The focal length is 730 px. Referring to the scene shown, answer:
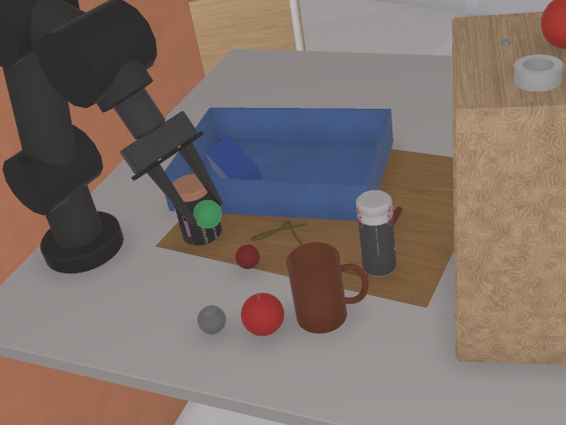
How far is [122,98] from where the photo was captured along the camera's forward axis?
0.983 metres

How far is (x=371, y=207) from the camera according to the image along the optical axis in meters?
1.069

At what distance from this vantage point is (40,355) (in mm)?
1120

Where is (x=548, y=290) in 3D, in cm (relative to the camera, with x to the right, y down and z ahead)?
(32.2, 9.4, 88.5)

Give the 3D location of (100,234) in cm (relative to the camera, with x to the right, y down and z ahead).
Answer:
(-32.0, 3.8, 129.1)

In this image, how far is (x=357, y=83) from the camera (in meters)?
1.689

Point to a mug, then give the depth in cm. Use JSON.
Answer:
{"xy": [321, 290], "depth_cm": 101.9}

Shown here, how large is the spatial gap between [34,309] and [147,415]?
2.841ft

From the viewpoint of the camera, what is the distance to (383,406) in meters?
0.947

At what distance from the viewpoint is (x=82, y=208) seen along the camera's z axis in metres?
1.238

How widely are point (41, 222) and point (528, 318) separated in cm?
100.5

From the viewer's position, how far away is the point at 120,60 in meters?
0.970

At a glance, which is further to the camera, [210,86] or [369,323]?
[210,86]

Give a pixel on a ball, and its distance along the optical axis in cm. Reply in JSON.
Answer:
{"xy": [247, 256], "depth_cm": 118.1}

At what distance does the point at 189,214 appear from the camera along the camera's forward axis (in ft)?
3.400

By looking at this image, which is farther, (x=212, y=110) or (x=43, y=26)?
(x=212, y=110)

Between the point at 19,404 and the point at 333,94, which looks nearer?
the point at 19,404

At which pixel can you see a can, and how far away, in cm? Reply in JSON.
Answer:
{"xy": [376, 233], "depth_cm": 108.9}

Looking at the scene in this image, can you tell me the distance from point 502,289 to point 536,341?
0.101 meters

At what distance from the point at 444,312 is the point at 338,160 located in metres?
0.456
